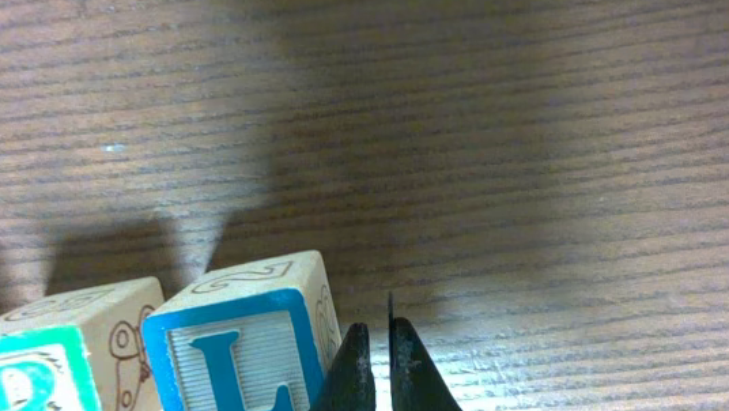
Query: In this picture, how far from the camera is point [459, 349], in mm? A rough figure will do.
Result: 109mm
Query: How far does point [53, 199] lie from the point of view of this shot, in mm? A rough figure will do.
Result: 107mm
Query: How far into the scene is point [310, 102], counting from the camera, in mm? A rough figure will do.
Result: 103mm
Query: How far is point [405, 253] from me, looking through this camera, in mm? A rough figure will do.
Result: 107mm
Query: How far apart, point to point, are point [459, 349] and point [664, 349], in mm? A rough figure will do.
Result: 51mm
